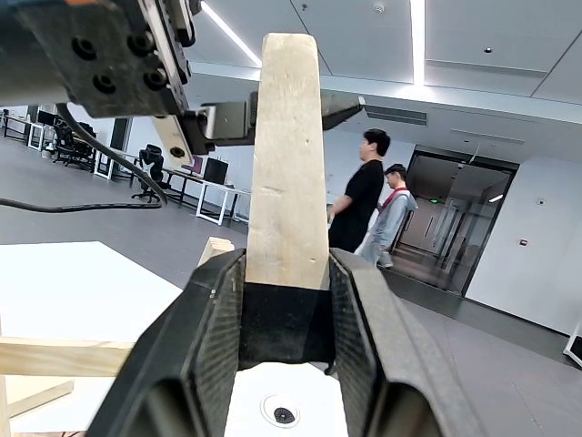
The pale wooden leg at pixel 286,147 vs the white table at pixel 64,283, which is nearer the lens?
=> Pretty sure it's the pale wooden leg.
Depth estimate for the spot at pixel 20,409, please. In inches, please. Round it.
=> I'd say 11 in.
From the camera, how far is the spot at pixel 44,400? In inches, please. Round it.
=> Looks like 12 in.
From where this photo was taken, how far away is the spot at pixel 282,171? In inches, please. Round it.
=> Depth: 4 in.
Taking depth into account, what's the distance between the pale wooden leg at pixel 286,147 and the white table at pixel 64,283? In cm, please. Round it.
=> That's roughly 61 cm.
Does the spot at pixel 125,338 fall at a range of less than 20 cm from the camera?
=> no
